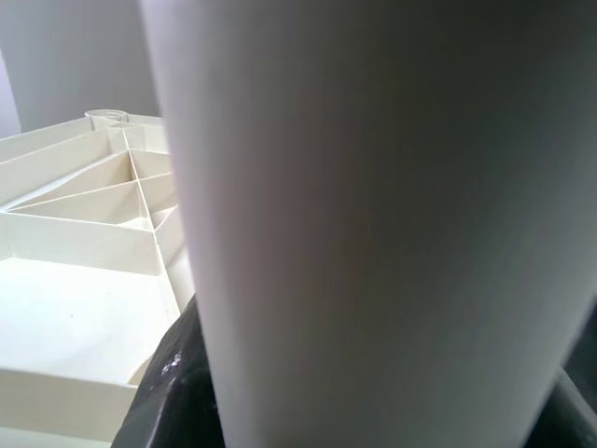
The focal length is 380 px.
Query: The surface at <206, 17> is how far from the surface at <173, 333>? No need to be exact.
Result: Estimated: 5cm.
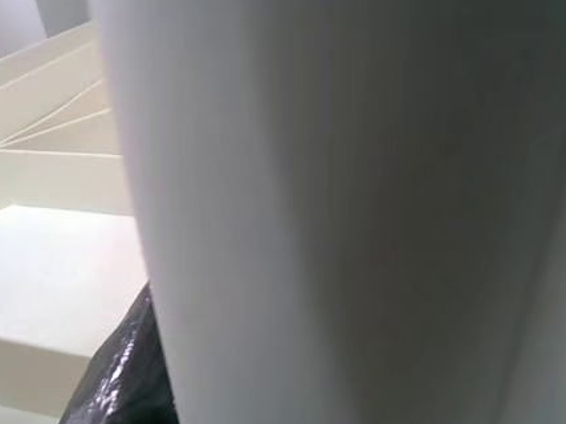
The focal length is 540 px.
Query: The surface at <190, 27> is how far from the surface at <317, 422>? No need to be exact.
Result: Estimated: 4cm.
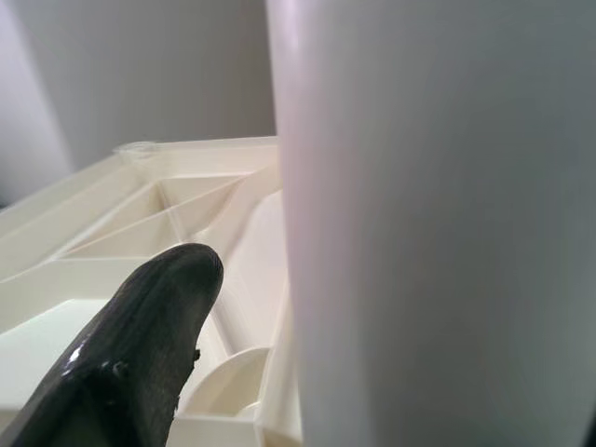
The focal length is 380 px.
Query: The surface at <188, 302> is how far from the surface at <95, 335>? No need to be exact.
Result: Estimated: 2cm.
